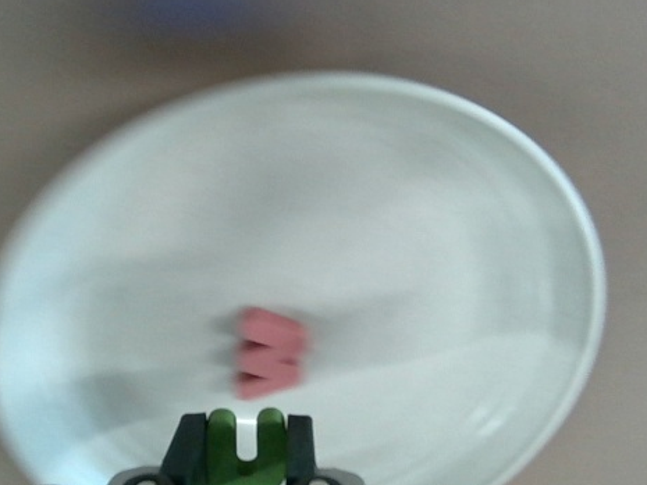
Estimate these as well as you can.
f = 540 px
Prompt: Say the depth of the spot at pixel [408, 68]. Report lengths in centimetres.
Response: 16.2 cm from the camera.

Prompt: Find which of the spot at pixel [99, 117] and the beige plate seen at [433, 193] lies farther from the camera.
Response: The beige plate seen at [433, 193] is the farther one.

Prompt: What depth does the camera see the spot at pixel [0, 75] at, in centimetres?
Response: 14.0 cm from the camera.

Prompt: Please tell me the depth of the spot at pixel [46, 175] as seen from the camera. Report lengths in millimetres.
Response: Roughly 154 mm from the viewpoint.

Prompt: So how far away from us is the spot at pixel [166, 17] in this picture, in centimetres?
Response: 14.3 cm or so.

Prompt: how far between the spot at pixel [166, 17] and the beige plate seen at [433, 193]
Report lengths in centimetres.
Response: I'd say 9.5 cm.

